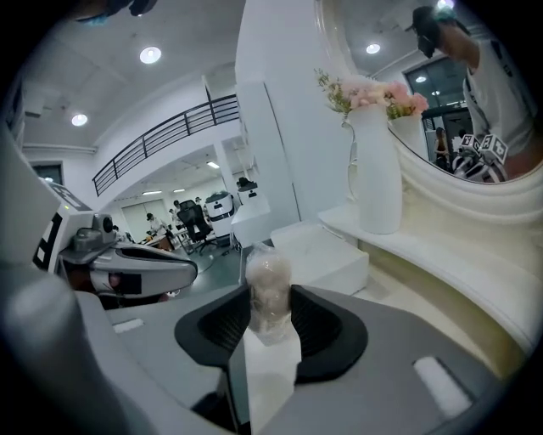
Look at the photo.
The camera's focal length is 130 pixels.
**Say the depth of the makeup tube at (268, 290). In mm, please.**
About 100 millimeters

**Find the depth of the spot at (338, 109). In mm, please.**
About 195 millimeters

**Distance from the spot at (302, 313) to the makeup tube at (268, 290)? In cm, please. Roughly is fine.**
About 3 centimeters

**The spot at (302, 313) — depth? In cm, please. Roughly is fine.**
About 8 centimeters

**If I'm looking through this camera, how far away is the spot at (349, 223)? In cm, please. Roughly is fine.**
About 29 centimeters

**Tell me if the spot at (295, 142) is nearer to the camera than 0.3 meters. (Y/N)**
N

